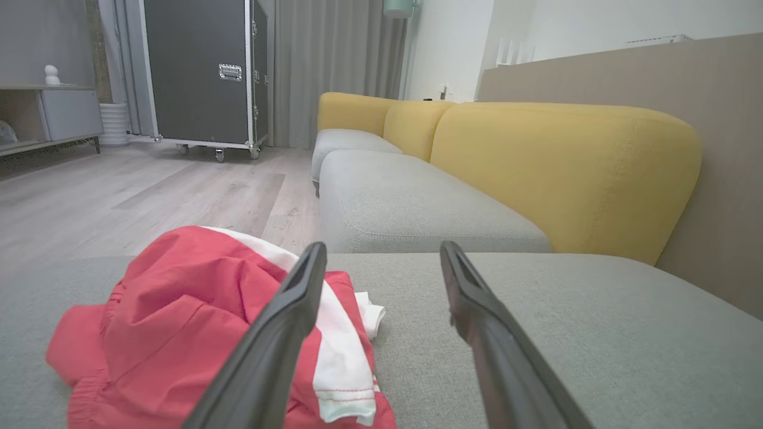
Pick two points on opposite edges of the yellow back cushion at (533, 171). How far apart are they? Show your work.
Actual span ≈ 106.9 cm
Opposite edges: (431, 158), (690, 192)
Apparent span = √((690 − 431)² + (192 − 158)²) = 261 px
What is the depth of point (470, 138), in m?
1.267
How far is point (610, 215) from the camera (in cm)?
69.0
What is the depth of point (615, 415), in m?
0.224
